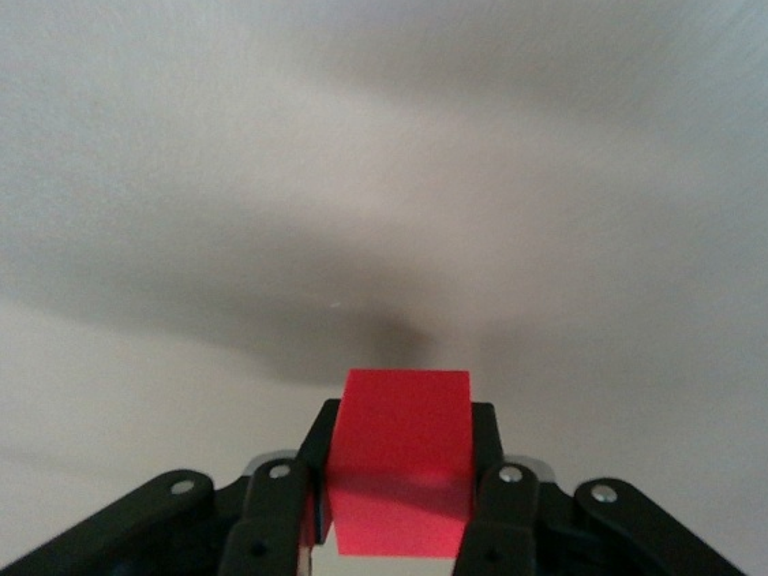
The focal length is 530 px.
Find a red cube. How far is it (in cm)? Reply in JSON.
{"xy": [403, 460], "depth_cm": 11.8}
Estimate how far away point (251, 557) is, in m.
0.084
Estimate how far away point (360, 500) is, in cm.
12.0
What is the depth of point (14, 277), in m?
0.167
